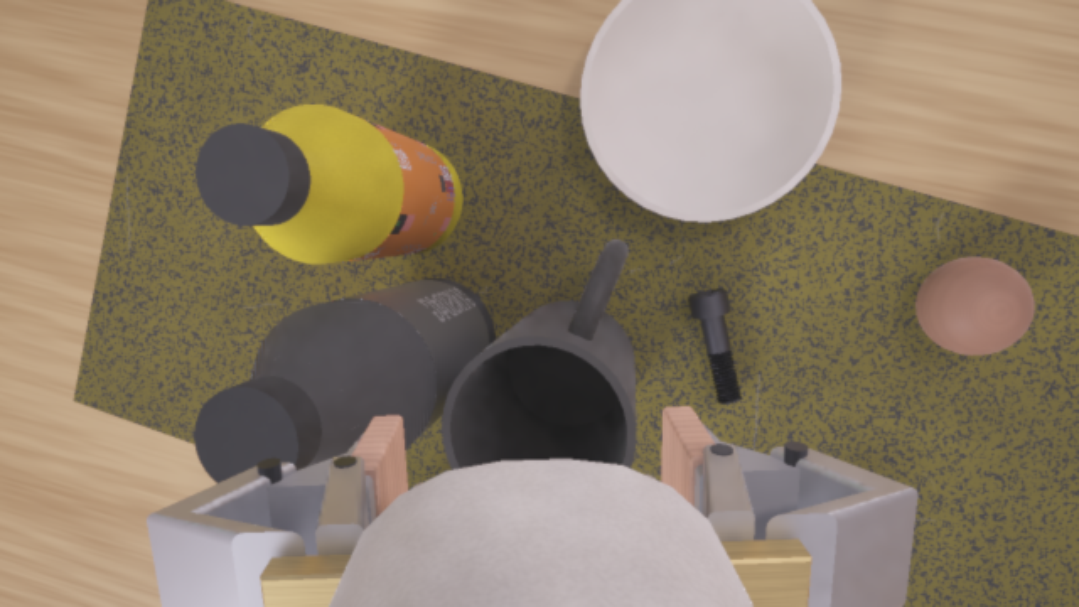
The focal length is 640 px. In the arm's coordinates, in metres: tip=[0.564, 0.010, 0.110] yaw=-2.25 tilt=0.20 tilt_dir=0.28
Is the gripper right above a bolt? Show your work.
Bolt: at (717, 341)
Spot straight below the gripper: (584, 340)
Offset right in the picture: about 0.063 m
Offset up in the picture: about 0.001 m
Picture right, in the arm's axes = (cos(yaw), sin(yaw)) = (cos(-2.25), sin(-2.25)) = (-0.628, -0.778)
Picture up, in the arm's axes = (-sin(yaw), cos(yaw)) = (0.778, -0.628)
Move = offset right * picture right + offset up * picture up = 0.063 * (-0.628, -0.778) + 0.001 * (0.778, -0.628) = (-0.039, -0.050) m
Target = tip + move = (0.564, 0.010) + (-0.039, -0.050) = (0.525, -0.040) m
Length of the move = sqrt((-0.039)^2 + (-0.050)^2) = 0.063 m
Lined up (within 0.02 m)? 0.063 >= 0.02, so no
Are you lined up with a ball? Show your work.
Ball: at (975, 306)
Spot straight below the gripper: (584, 340)
Offset right in the picture: about 0.162 m
Offset up in the picture: about 0.020 m
Picture right, in the arm's axes = (cos(yaw), sin(yaw)) = (cos(-2.25), sin(-2.25)) = (-0.628, -0.778)
Picture up, in the arm's axes = (-sin(yaw), cos(yaw)) = (0.778, -0.628)
Move = offset right * picture right + offset up * picture up = 0.162 * (-0.628, -0.778) + 0.020 * (0.778, -0.628) = (-0.086, -0.139) m
Target = tip + move = (0.564, 0.010) + (-0.086, -0.139) = (0.478, -0.129) m
Length of the move = sqrt((-0.086)^2 + (-0.139)^2) = 0.163 m
Lined up (within 0.02 m)? 0.163 >= 0.02, so no
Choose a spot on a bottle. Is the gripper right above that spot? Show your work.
Bottle: at (344, 376)
Spot straight below the gripper: (584, 340)
Offset right in the picture: about -0.063 m
Offset up in the picture: about 0.012 m (measured parallel to the ground, though from here the point appears below the landing spot)
Picture right, in the arm's axes = (cos(yaw), sin(yaw)) = (cos(-2.25), sin(-2.25)) = (-0.628, -0.778)
Picture up, in the arm's axes = (-sin(yaw), cos(yaw)) = (0.778, -0.628)
Move = offset right * picture right + offset up * picture up = -0.063 * (-0.628, -0.778) + 0.012 * (0.778, -0.628) = (0.049, 0.041) m
Target = tip + move = (0.564, 0.010) + (0.049, 0.041) = (0.613, 0.051) m
Length of the move = sqrt(0.049^2 + 0.041^2) = 0.064 m
Lined up (within 0.02 m)? 0.064 >= 0.02, so no
